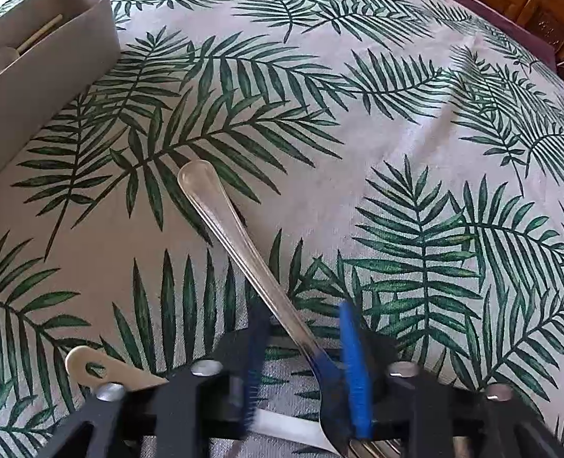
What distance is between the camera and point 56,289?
0.122m

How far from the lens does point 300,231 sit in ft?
0.482

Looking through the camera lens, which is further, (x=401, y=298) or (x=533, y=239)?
(x=533, y=239)

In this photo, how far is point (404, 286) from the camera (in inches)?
5.56

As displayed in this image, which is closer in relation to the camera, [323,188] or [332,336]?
[332,336]

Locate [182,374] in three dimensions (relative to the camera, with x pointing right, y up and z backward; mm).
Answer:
(-27, -38, -75)

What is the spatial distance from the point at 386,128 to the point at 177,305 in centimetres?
15.3

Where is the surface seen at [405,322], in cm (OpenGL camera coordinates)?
(5.6, -4.3, -13.4)

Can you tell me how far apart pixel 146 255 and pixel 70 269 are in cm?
4.0

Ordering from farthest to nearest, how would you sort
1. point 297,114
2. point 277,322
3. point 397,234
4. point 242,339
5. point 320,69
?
1. point 320,69
2. point 297,114
3. point 397,234
4. point 277,322
5. point 242,339

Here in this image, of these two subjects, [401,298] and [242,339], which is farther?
[401,298]

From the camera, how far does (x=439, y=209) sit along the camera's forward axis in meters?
0.162

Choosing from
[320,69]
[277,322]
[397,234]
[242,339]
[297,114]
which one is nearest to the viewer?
[242,339]

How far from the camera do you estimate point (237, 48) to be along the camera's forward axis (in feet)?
0.659

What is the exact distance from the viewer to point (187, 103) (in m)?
0.173

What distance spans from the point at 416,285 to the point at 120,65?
0.234 meters

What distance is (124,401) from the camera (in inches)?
2.53

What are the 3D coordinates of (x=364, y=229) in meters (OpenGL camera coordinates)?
(0.040, 0.000, -0.152)

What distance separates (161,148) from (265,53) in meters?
0.104

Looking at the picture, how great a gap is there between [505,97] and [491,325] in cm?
22.1

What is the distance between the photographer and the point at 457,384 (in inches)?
4.83

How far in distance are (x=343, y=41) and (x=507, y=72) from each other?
0.652 feet

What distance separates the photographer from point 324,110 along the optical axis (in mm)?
182
